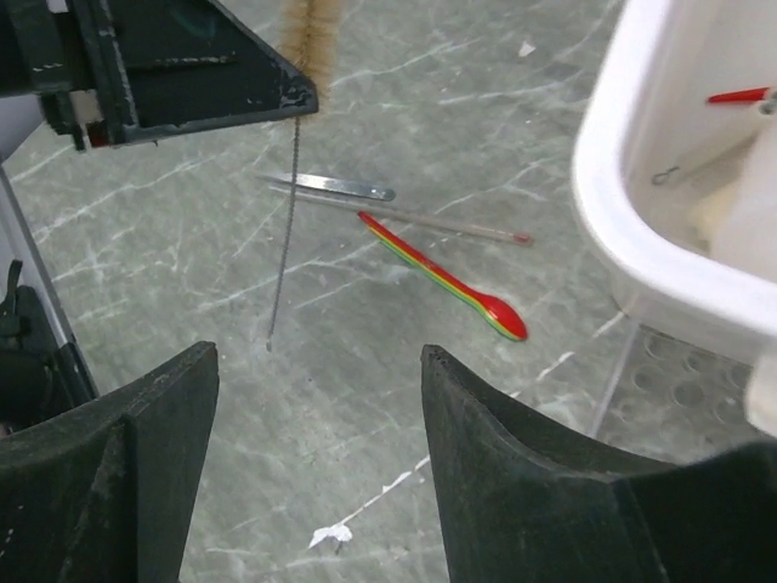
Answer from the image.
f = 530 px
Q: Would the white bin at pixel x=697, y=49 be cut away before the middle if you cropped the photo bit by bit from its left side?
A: no
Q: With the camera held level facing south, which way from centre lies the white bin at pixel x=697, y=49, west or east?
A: west
